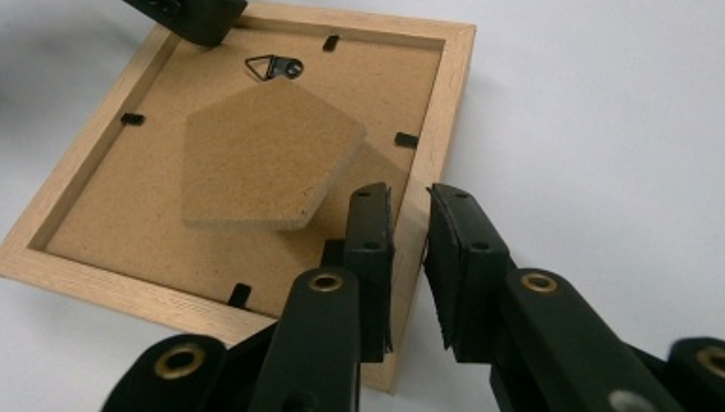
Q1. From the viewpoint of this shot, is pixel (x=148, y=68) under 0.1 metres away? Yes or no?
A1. No.

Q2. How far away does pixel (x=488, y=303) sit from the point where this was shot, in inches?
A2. It's about 2.8 inches away.

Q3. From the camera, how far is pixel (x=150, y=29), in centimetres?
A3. It's about 20.0 centimetres away.

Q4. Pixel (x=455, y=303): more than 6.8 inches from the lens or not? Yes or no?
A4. No.

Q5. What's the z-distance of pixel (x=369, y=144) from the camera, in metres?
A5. 0.115 metres or so.

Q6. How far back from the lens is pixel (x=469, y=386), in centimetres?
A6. 11.7 centimetres, roughly.

